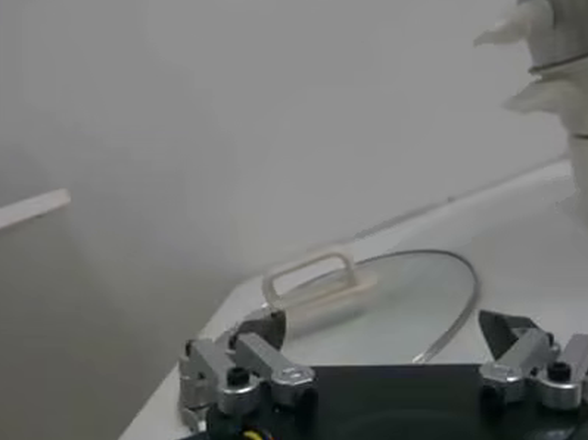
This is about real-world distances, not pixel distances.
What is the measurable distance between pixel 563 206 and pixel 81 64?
2.207ft

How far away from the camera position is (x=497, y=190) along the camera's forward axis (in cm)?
64.3

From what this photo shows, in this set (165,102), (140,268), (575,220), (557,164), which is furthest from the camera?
(140,268)

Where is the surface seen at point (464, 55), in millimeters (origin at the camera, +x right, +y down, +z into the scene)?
(236, -227, 640)

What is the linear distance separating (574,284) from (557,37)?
0.572 feet

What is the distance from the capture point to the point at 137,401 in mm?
876

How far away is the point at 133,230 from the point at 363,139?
38.4 centimetres

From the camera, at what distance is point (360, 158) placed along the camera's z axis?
0.702 metres

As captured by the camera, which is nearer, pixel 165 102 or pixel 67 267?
pixel 165 102

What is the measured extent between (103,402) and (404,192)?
2.068 ft

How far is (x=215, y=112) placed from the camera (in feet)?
2.364

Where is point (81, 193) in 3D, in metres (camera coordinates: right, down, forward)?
(-0.322, -0.041, 0.789)

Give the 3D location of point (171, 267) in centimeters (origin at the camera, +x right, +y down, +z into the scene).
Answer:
(-18.9, 7.4, 79.7)

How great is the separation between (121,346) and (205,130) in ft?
1.294

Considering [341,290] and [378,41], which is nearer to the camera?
[341,290]

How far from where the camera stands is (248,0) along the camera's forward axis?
2.206 feet

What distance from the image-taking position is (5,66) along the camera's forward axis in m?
0.755

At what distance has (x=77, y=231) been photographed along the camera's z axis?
807 mm

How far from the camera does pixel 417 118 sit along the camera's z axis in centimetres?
67.3

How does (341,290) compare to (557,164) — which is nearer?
(341,290)

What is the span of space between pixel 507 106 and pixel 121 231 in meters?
0.616

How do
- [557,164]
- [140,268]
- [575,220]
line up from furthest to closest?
[140,268] → [557,164] → [575,220]

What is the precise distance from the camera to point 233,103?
2.340ft
